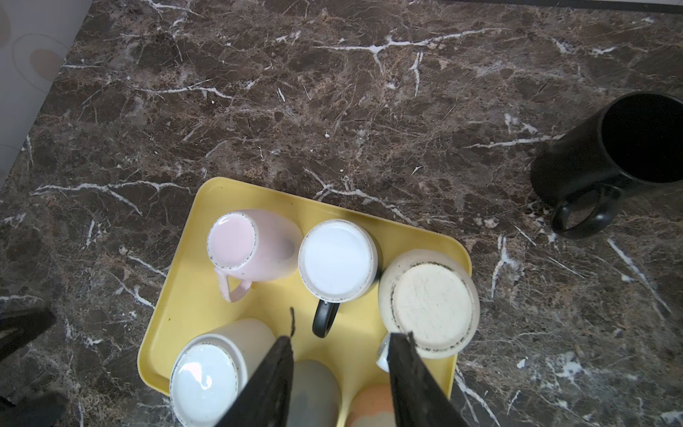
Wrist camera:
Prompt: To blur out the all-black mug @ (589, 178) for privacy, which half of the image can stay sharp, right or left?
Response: Left.

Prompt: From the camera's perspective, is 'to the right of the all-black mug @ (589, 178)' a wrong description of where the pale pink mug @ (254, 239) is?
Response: Yes.

